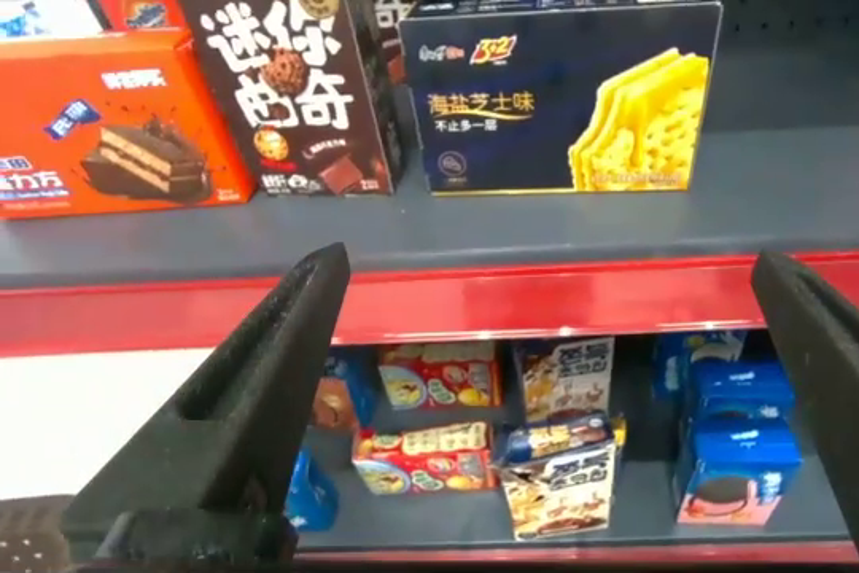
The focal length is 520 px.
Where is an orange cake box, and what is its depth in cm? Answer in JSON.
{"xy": [115, 145], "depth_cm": 30.8}
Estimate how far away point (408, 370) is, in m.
0.650
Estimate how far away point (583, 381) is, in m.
0.605
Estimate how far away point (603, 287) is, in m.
0.282
